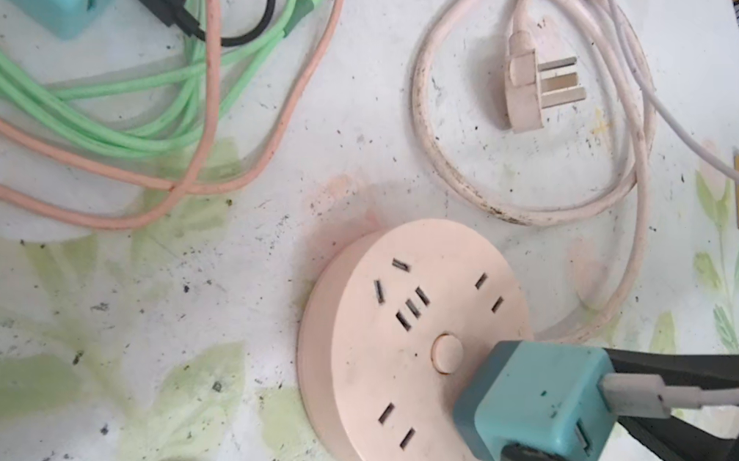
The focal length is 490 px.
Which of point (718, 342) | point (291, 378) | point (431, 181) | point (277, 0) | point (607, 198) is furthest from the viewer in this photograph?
point (718, 342)

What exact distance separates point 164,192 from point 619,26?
28.7cm

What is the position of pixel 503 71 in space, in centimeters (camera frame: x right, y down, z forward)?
(7.4, -8.0, 27.5)

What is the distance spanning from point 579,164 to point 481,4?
0.103 metres

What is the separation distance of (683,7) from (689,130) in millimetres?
96

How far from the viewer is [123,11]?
0.587 ft

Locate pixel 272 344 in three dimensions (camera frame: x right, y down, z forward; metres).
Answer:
(-0.036, 0.041, 0.184)

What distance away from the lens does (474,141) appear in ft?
0.836

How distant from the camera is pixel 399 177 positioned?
22.6 centimetres

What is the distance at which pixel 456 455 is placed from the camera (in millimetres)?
180

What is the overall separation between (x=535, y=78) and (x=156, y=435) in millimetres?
212

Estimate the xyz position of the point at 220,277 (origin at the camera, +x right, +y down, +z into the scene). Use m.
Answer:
(-0.053, 0.016, 0.179)

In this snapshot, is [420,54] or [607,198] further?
[607,198]

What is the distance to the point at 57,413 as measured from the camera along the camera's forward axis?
14.7cm

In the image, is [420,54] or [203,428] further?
[420,54]

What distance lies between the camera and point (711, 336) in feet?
1.145

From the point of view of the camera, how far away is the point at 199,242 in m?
0.178

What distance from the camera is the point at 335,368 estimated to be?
163 mm

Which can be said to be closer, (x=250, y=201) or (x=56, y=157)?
(x=56, y=157)

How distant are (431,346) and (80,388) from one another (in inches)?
4.54

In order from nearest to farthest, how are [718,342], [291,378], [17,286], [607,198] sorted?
[17,286], [291,378], [607,198], [718,342]

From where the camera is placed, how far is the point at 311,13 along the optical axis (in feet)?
0.718

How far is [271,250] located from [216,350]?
0.131 ft
